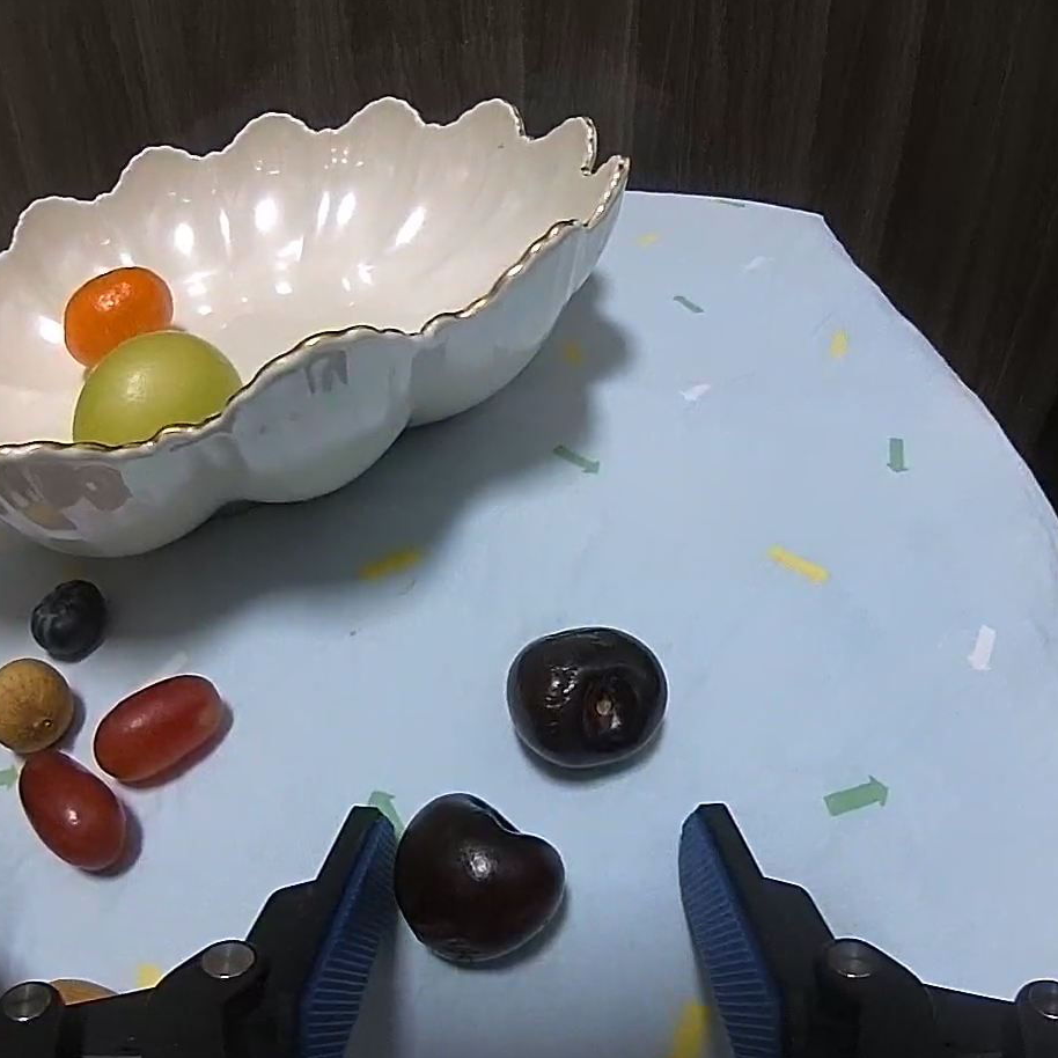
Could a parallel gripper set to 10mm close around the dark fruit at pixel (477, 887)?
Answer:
nope
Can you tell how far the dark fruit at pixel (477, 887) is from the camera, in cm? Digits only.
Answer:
10.3
